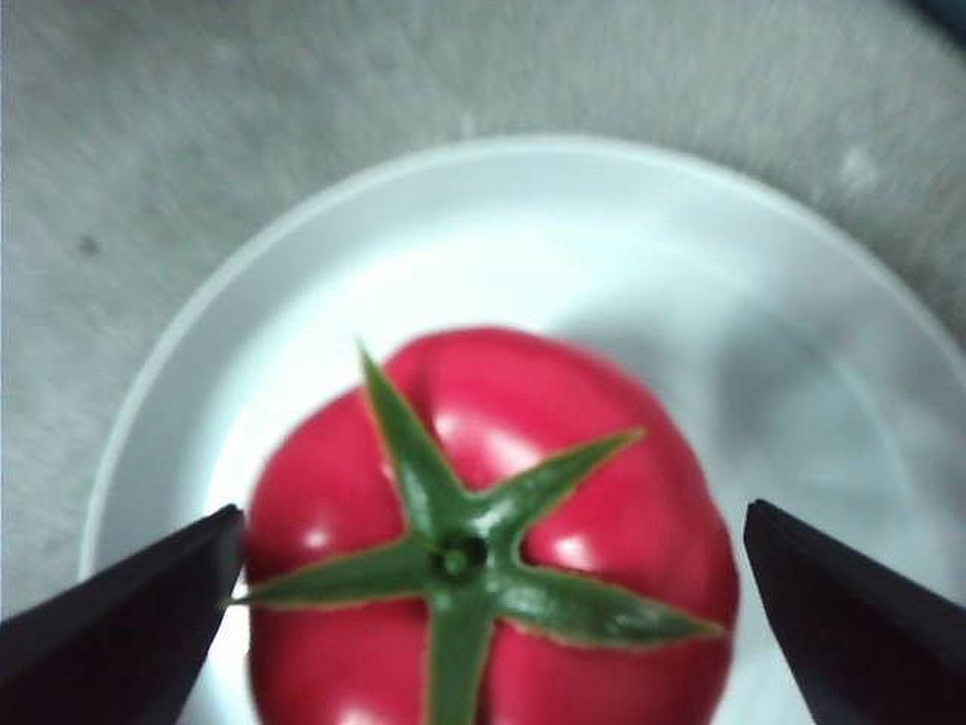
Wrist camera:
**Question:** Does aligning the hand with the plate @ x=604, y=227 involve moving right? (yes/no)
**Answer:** Yes

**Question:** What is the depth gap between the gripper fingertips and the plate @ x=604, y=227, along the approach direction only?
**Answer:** Approximately 4.6 cm

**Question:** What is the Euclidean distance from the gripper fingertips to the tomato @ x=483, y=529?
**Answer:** Approximately 3.8 cm

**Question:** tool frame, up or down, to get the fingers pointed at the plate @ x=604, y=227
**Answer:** Up

